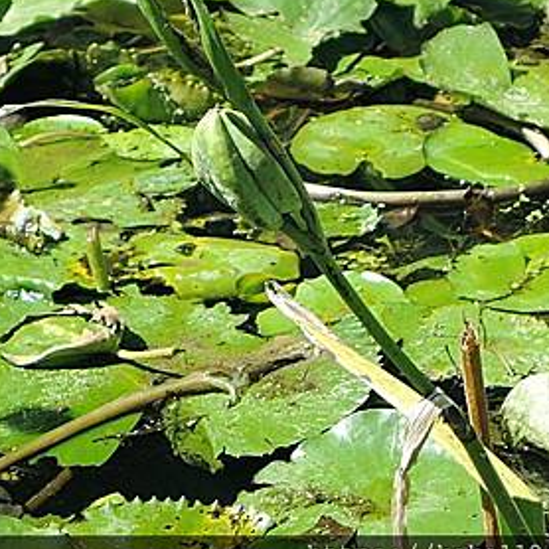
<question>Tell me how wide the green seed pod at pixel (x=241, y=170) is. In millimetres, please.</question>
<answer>25</answer>
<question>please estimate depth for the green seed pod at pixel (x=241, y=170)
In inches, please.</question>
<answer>39</answer>
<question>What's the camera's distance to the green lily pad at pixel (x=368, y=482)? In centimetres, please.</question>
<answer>133</answer>
